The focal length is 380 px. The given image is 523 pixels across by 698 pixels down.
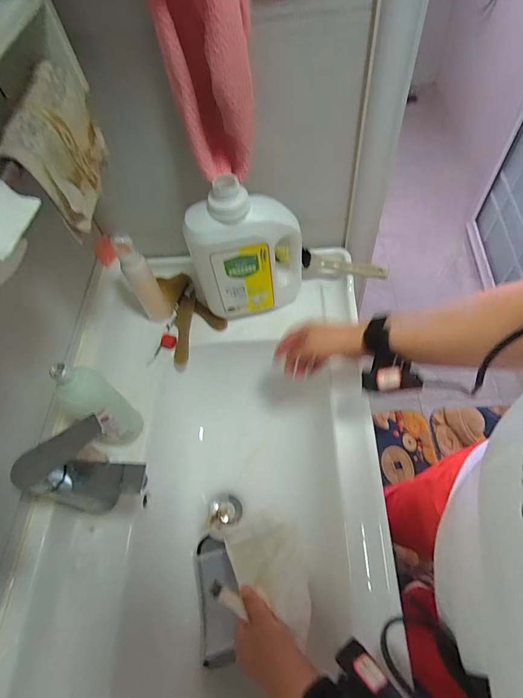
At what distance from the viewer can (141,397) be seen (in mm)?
670

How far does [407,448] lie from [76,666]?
112.7 centimetres

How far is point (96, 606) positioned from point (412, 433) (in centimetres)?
112.5

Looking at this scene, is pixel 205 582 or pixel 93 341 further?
pixel 93 341

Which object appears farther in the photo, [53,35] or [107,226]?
[107,226]

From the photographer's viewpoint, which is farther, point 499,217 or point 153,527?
point 499,217

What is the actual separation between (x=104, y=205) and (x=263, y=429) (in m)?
0.500

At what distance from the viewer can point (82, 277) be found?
25.05 inches

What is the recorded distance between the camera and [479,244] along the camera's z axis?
162.8 cm

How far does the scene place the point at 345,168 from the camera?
665 mm

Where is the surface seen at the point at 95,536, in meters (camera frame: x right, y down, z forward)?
(-0.237, 0.268, 0.534)

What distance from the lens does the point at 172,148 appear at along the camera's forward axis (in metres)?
0.625

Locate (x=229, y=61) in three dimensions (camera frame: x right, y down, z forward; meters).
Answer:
(-0.037, -0.328, 0.438)

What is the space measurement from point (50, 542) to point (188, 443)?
0.256 m

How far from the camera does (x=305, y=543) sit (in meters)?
0.592

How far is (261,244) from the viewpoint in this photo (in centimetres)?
56.5

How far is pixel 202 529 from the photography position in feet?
2.056

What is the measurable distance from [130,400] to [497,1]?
2451 millimetres

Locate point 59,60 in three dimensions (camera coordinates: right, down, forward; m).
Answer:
(-0.230, -0.329, 0.439)

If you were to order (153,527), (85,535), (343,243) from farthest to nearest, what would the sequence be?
(343,243)
(153,527)
(85,535)

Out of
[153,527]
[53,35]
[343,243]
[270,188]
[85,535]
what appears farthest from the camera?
[343,243]

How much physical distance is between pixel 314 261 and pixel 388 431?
33.76 inches

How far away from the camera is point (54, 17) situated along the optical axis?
423mm
